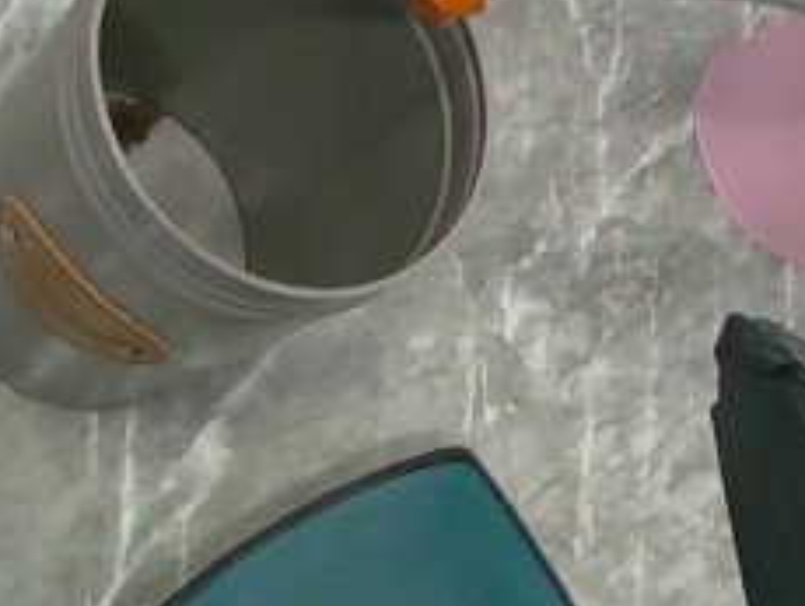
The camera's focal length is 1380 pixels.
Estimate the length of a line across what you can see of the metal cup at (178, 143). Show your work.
Real span ≈ 8.7 cm
Opposite edges: (71, 7), (316, 318)
Span in pixels = √((316 − 71)² + (318 − 7)²) = 396 px
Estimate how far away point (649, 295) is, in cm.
55.6
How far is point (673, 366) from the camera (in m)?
0.551
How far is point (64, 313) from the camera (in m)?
0.348
